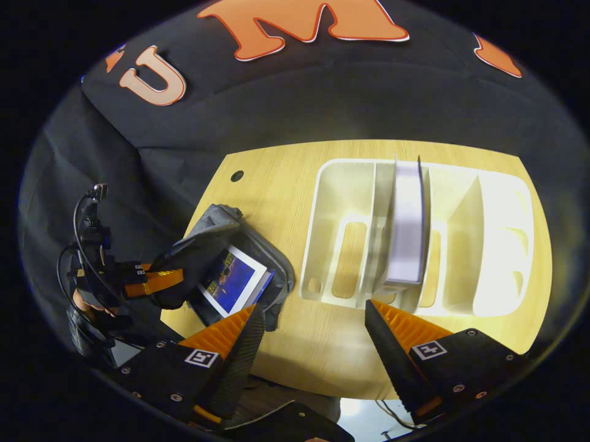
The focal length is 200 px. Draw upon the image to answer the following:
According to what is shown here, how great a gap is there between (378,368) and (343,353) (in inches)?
3.55

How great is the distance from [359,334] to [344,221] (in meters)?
0.289

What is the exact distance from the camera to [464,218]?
0.255 m

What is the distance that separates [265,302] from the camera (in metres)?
0.378

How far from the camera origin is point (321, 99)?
0.392 meters

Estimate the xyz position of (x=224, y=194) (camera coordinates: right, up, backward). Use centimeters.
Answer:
(-24.6, 10.6, -65.1)

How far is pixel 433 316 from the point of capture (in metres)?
0.266

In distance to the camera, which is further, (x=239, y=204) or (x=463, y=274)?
(x=239, y=204)

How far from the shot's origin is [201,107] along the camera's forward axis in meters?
0.444

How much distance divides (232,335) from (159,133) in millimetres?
869

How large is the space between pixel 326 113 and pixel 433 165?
33.6cm

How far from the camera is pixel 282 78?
33.7cm

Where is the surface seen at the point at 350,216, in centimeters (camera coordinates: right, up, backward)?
(12.6, 1.2, -43.3)

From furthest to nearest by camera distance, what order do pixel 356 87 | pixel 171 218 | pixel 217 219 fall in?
pixel 171 218 > pixel 217 219 > pixel 356 87

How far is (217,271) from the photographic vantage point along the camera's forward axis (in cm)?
41.6

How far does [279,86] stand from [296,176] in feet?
0.967

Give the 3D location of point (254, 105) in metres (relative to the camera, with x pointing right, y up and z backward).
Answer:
(-0.115, 0.356, -0.439)

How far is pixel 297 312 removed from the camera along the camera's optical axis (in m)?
0.399

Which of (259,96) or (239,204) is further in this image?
(239,204)

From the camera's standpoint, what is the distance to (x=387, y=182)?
0.291 metres

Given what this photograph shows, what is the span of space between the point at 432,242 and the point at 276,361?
476 millimetres

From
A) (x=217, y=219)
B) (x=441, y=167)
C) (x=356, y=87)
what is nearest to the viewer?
(x=441, y=167)

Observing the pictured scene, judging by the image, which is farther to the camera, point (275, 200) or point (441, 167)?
point (275, 200)
